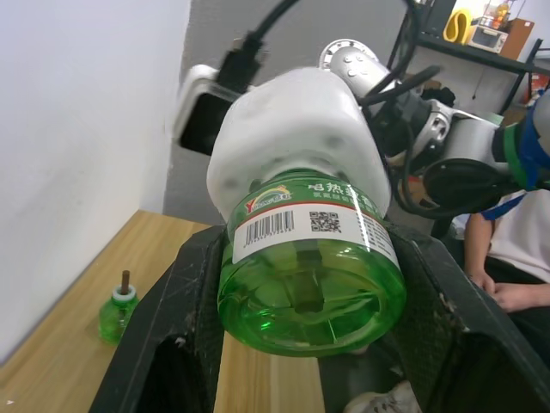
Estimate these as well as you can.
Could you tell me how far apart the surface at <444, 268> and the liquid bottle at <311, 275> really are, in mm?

27 millimetres.

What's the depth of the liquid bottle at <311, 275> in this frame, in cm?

6.6 centimetres.

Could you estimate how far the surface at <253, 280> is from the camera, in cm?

6.7 centimetres.

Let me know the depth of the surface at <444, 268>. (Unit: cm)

6.7 centimetres.

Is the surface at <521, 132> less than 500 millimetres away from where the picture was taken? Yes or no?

Yes.

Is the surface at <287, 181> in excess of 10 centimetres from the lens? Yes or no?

No.

